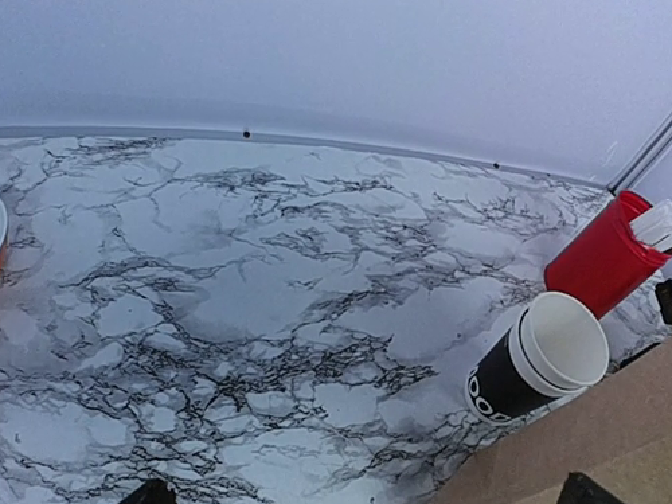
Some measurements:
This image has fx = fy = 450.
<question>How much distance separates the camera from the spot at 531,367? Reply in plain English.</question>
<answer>The spot at 531,367 lies at roughly 12.6 in from the camera.</answer>
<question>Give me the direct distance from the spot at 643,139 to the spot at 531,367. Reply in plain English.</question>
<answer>The actual distance between the spot at 643,139 and the spot at 531,367 is close to 27.3 in.</answer>
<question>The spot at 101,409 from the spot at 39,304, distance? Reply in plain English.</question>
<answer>The spot at 39,304 lies at a distance from the spot at 101,409 of about 4.5 in.</answer>
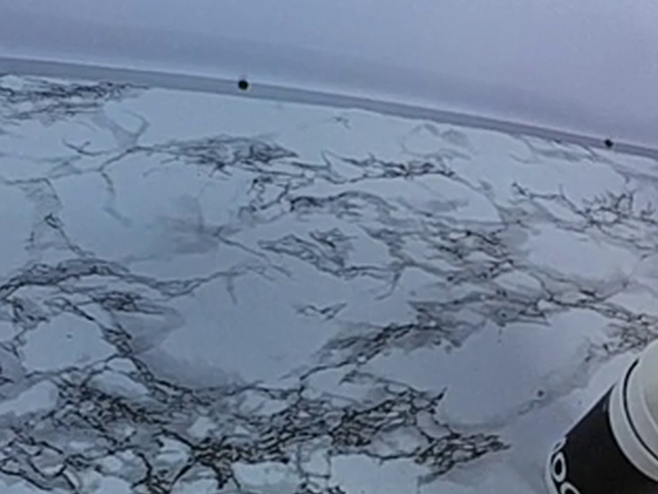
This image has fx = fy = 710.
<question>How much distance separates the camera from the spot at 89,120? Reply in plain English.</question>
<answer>The spot at 89,120 lies at roughly 20.8 in from the camera.</answer>
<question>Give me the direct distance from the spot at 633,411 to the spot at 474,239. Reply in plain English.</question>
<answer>The actual distance between the spot at 633,411 and the spot at 474,239 is close to 9.5 in.</answer>
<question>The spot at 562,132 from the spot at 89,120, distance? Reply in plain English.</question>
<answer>The spot at 89,120 lies at a distance from the spot at 562,132 of about 18.9 in.</answer>
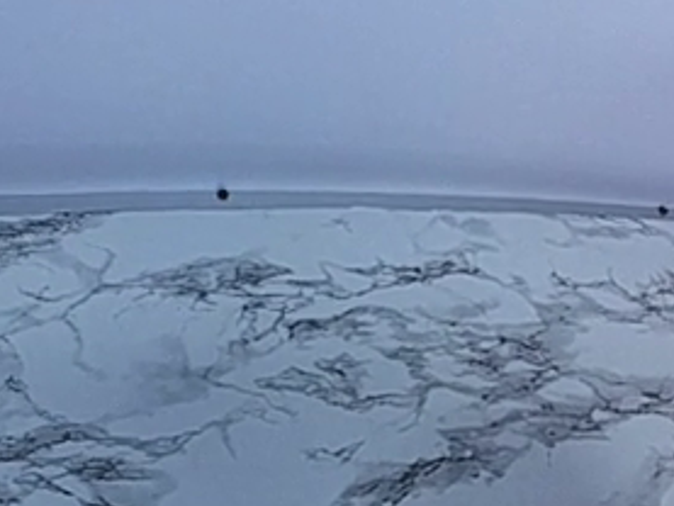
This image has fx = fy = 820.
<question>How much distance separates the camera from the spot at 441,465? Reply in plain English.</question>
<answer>The spot at 441,465 lies at roughly 18.6 in from the camera.</answer>
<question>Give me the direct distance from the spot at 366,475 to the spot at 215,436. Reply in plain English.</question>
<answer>The actual distance between the spot at 366,475 and the spot at 215,436 is close to 3.5 in.</answer>
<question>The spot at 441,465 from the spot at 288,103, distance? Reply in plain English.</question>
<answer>The spot at 288,103 lies at a distance from the spot at 441,465 of about 11.2 in.</answer>
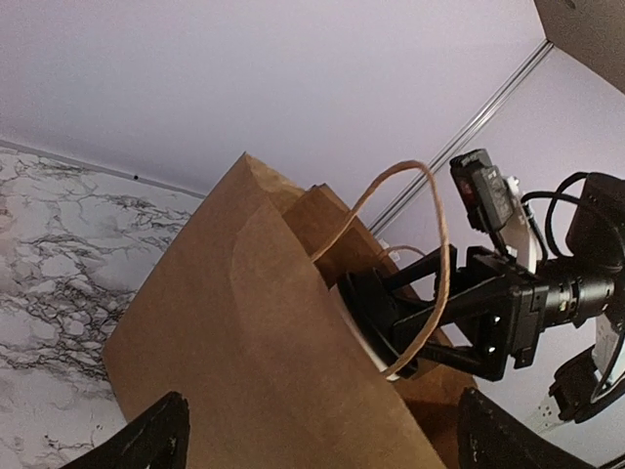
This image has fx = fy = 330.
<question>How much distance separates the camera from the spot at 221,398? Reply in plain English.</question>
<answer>The spot at 221,398 lies at roughly 8.0 in from the camera.</answer>
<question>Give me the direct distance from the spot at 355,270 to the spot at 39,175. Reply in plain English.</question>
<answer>The actual distance between the spot at 355,270 and the spot at 39,175 is close to 21.5 in.</answer>
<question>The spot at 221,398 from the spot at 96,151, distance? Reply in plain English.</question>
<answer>The spot at 96,151 lies at a distance from the spot at 221,398 of about 22.7 in.</answer>
